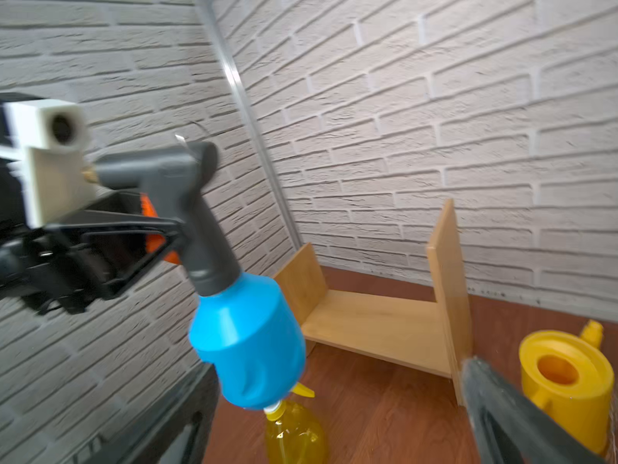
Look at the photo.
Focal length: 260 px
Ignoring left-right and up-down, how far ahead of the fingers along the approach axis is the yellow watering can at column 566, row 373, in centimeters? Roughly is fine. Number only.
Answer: 17
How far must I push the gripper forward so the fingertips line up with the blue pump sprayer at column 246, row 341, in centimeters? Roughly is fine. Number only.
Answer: 10
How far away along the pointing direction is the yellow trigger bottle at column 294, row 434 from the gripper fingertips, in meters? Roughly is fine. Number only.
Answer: 0.17
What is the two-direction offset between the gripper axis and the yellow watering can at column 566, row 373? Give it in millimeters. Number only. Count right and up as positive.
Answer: +299, -230
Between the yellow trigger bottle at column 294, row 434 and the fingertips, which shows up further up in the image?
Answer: the fingertips
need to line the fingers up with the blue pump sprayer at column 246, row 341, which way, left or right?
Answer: left
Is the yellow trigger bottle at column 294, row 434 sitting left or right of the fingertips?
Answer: left
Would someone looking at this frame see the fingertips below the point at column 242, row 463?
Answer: no
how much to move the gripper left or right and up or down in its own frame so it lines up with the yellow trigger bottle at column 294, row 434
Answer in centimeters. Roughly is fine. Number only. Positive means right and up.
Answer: -8, -37
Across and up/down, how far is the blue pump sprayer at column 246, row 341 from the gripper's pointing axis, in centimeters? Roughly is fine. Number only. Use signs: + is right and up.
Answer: -9, -10
